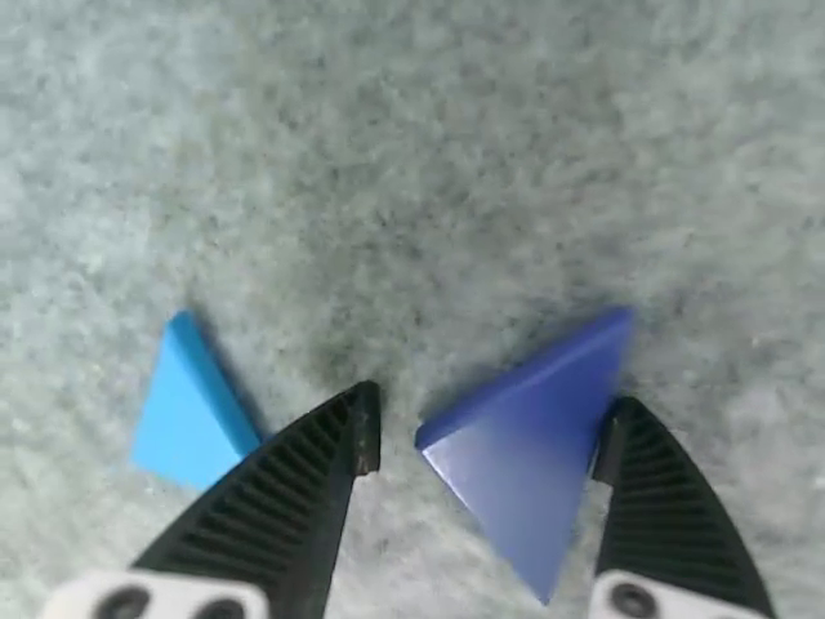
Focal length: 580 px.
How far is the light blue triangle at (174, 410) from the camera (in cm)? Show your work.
True size ≈ 2.2 cm
Opposite edges: (134, 434), (230, 378)
Size in pixels = √((230 - 134)² + (434 - 378)²) = 111 px
Distance from the camera = focal length · true size / size in pixels = 580 · 2.2 / 111 = 11.5 cm
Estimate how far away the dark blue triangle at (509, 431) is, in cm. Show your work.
True size ≈ 3.0 cm
Opposite edges: (444, 410), (594, 459)
Size in pixels = √((594 - 444)² + (459 - 410)²) = 158 px
Distance from the camera = focal length · true size / size in pixels = 580 · 3.0 / 158 = 11.0 cm
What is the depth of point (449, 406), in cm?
11.5
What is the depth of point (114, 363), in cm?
11.6
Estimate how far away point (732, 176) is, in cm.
9.3
